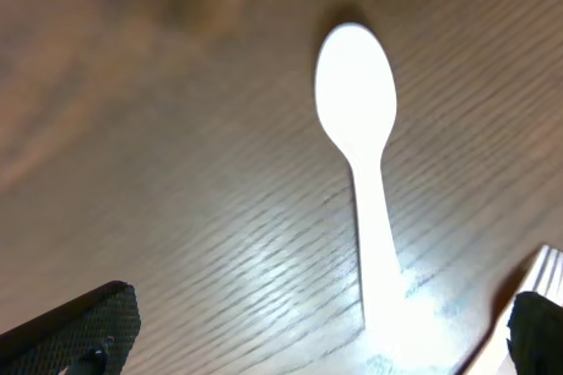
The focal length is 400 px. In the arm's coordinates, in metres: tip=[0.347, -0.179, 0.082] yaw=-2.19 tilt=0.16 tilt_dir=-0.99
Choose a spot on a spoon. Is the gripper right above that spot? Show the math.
Spoon: at (355, 83)
Where the gripper would land: (309, 190)
Offset right in the picture ≈ 0.019 m
Offset up in the picture ≈ 0.049 m
Picture right, in the arm's axes = (cos(yaw), sin(yaw)) = (cos(-2.19), sin(-2.19)) = (-0.580, -0.814)
Picture up, in the arm's axes = (-sin(yaw), cos(yaw)) = (0.814, -0.580)
Move = offset right × picture right + offset up × picture up = 0.019 × (-0.580, -0.814) + 0.049 × (0.814, -0.580) = (0.029, -0.044) m
Target = tip + move = (0.347, -0.179) + (0.029, -0.044) = (0.376, -0.223) m
Length of the move = √(0.029² + (-0.044)²) = 0.053 m
Lined up (within 0.02 m)? 0.053 ≥ 0.02, so no
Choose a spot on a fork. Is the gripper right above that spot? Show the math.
Fork: at (546, 280)
Where the gripper would land: (309, 190)
Offset right in the picture ≈ 0.122 m
Offset up in the picture ≈ -0.049 m
Picture right, in the arm's axes = (cos(yaw), sin(yaw)) = (cos(-2.19), sin(-2.19)) = (-0.580, -0.814)
Picture up, in the arm's axes = (-sin(yaw), cos(yaw)) = (0.814, -0.580)
Move = offset right × picture right + offset up × picture up = 0.122 × (-0.580, -0.814) + (-0.049) × (0.814, -0.580) = (-0.111, -0.071) m
Target = tip + move = (0.347, -0.179) + (-0.111, -0.071) = (0.236, -0.250) m
Length of the move = √((-0.111)² + (-0.071)²) = 0.132 m
Lined up (within 0.02 m)? 0.132 ≥ 0.02, so no
